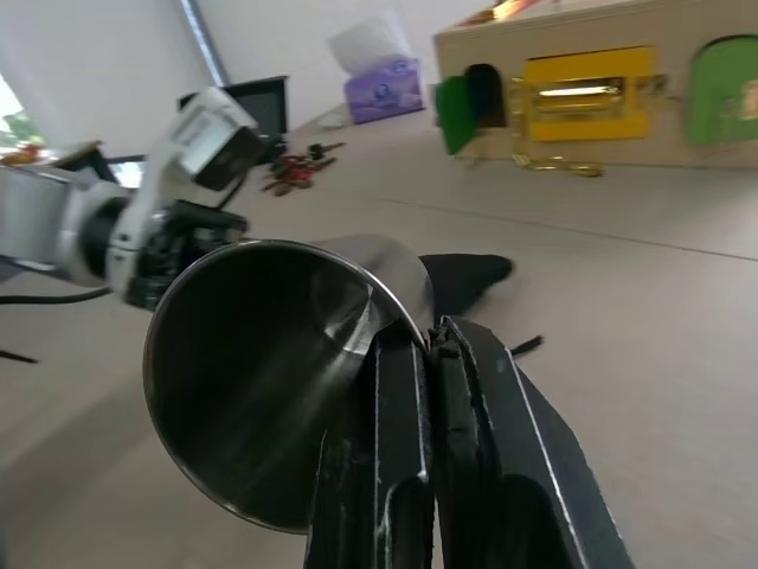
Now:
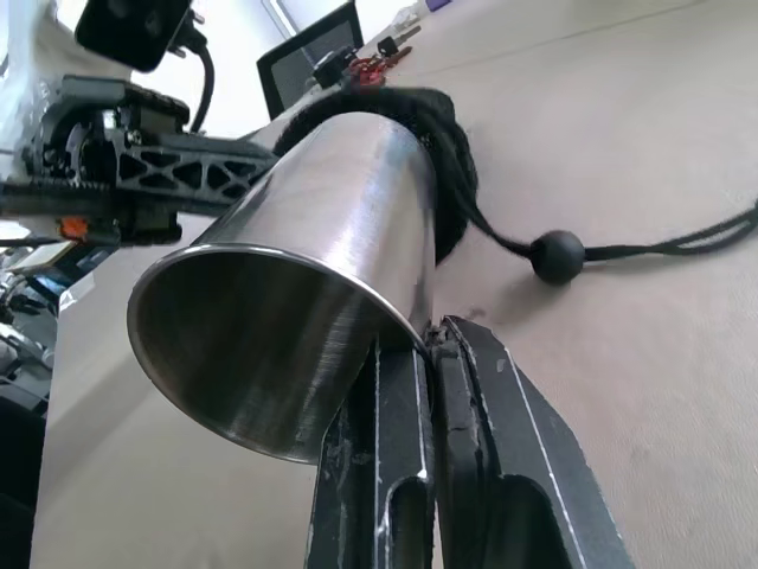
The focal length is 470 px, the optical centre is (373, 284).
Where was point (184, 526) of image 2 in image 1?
[158, 532]
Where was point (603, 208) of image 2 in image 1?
hidden
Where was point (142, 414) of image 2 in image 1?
[95, 446]
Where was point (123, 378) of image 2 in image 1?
[64, 412]
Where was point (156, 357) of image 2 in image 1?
on the gripper
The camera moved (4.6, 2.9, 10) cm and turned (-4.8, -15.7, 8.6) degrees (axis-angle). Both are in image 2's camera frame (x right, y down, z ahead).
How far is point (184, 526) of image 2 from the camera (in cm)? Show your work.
In image 1: (158, 532)
Lens distortion: small
Corrected for the turn = (158, 532) rotated by (4.8, 15.7, -8.6) degrees = (336, 486)
Shift in x = 336 - 184 = 152 px
Pixels from centre = 336 - 373 = -37 px
Depth = (focal length · move right - pixels from centre · move ahead) / shift = (470 · 4.6 - (-37) · 10) / 152 = (2162 - (-370)) / 152 = 2532 / 152 = 16.7 cm
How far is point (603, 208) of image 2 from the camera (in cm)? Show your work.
In image 1: hidden, so can't triangulate
Depth ≈ 16.1 cm
